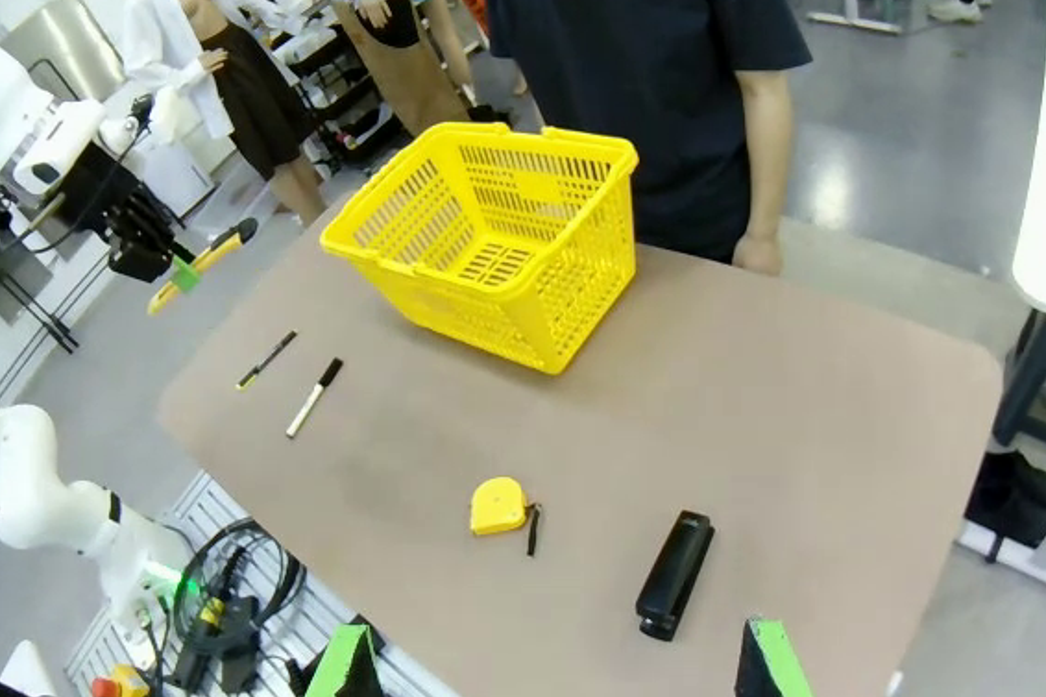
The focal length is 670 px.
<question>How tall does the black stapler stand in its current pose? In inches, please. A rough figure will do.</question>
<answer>2</answer>
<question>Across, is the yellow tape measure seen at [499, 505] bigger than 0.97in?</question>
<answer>yep</answer>
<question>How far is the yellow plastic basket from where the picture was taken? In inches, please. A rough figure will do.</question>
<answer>38</answer>
